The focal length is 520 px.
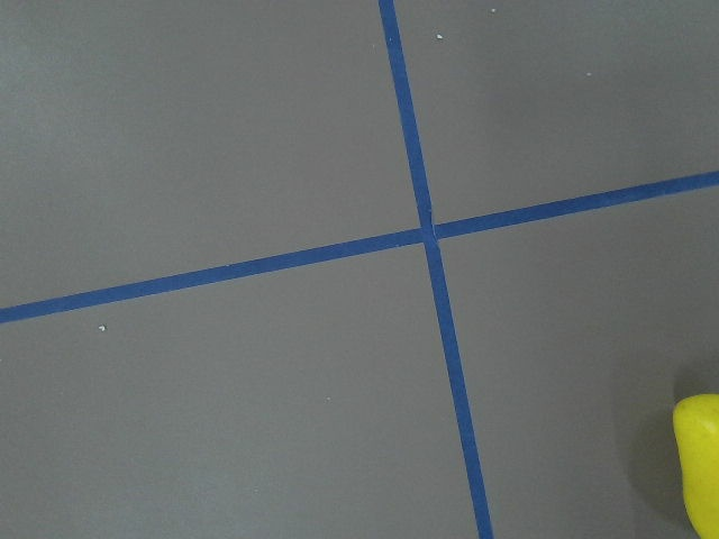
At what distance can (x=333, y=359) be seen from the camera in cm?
36.2

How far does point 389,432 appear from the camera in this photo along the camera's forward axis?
364 mm

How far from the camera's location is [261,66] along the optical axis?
35.5cm

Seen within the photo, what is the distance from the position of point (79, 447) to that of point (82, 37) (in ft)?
0.935

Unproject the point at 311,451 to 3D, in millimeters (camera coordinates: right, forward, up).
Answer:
(-33, 365, -126)

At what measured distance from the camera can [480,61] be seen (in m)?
0.353

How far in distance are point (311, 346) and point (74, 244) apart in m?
0.179

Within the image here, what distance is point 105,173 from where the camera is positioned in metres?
0.359

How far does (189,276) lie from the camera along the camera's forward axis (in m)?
0.361

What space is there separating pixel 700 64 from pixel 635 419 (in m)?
0.246

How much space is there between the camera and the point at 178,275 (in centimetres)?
36.1

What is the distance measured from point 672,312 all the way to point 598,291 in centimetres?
5.3

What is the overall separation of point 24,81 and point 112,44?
0.067 meters

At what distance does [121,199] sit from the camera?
1.179 feet

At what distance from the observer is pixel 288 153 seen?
0.357m

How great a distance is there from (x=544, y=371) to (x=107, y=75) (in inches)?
14.27

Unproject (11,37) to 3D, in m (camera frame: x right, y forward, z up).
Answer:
(-0.239, 0.356, 0.161)

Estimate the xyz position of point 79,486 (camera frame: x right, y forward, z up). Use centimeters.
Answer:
(-19.9, 36.8, -15.3)
